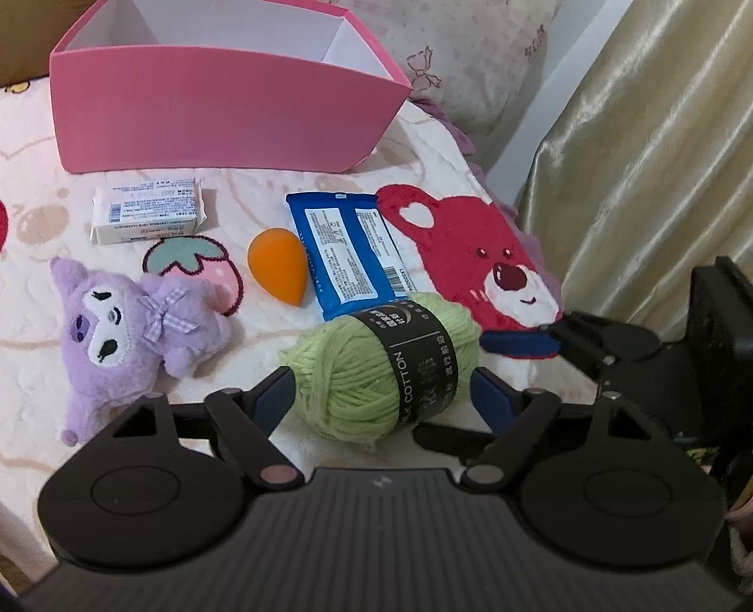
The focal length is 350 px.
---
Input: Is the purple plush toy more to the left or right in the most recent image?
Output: left
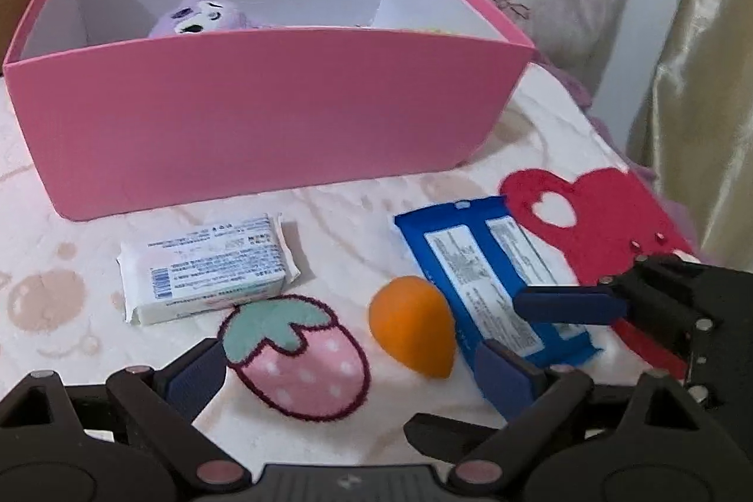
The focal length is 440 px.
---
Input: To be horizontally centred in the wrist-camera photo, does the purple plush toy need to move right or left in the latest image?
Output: right
